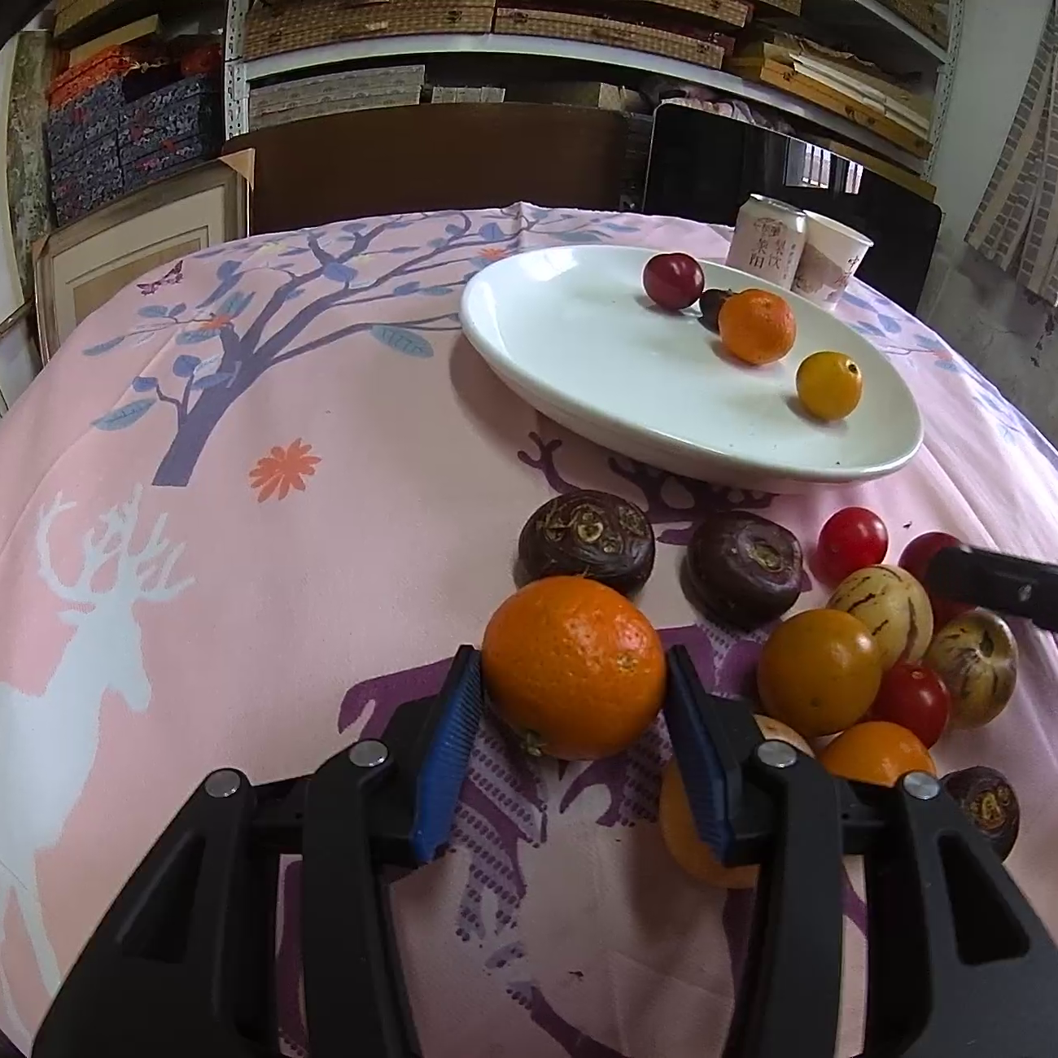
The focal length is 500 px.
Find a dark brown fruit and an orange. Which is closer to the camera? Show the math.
Dark brown fruit: pixel (579, 534), depth ~ 14.7 cm
Orange: pixel (570, 655), depth ~ 9.9 cm
Compare the depths: 9.9 < 14.7
Answer: orange
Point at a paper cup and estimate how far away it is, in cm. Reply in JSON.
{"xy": [832, 251], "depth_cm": 35.3}
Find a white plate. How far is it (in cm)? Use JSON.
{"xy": [566, 325], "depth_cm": 27.2}
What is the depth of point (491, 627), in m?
0.112
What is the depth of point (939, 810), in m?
0.055
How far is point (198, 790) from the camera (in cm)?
6.0
